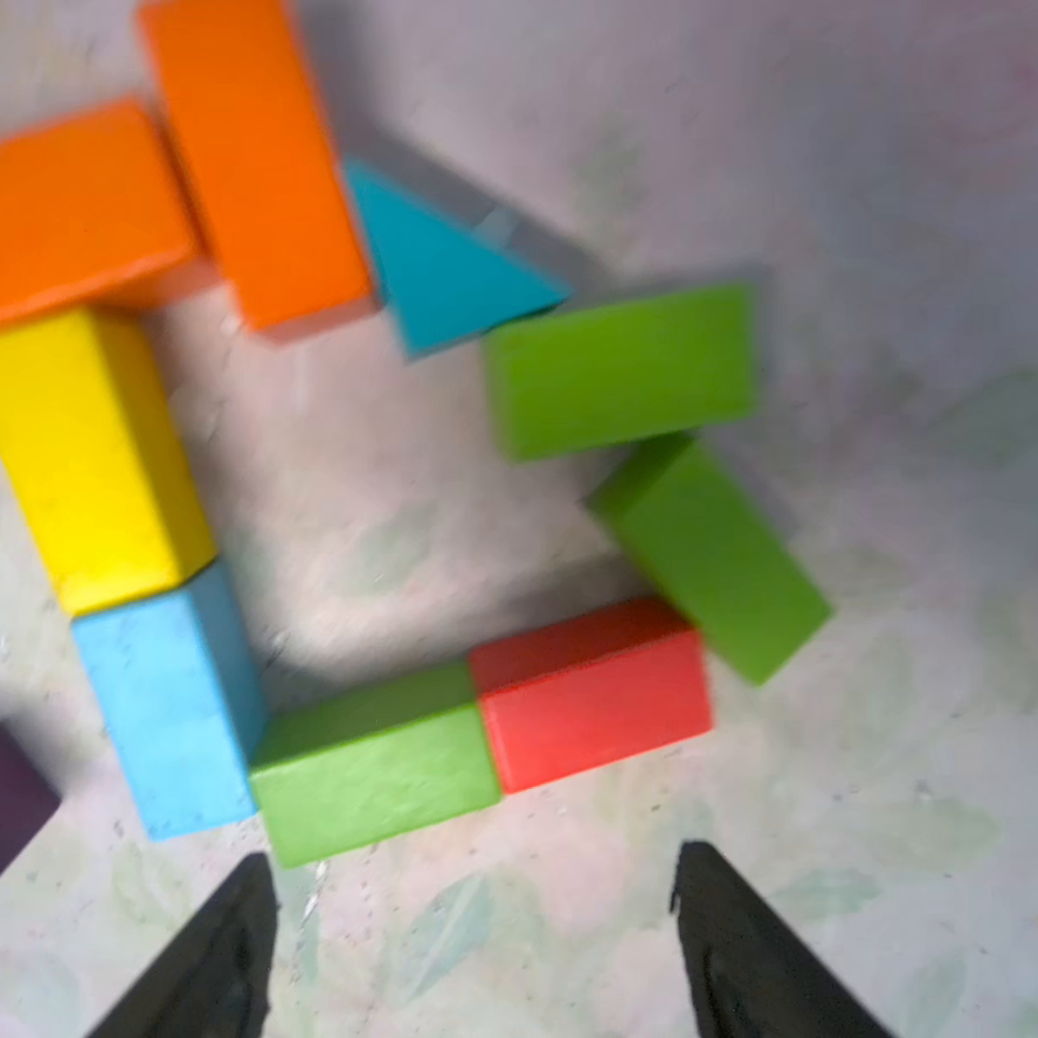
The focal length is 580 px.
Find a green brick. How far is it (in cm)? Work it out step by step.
Location: (373, 765)
Opposite edges: (256, 801), (483, 727)
Size in pixels = sqrt((483 - 256)^2 + (801 - 727)^2) = 239 px
Actual size ≈ 6.1 cm
Distance from the camera = focal length * actual size / size in pixels = 580 * 6.1 / 239 = 14.8 cm
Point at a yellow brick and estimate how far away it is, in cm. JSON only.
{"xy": [67, 387], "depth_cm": 12.4}
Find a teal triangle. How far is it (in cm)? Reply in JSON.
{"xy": [453, 286], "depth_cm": 12.8}
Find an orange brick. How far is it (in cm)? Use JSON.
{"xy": [44, 221], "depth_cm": 11.8}
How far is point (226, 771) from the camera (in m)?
0.15
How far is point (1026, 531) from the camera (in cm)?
19.0
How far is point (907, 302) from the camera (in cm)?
17.1
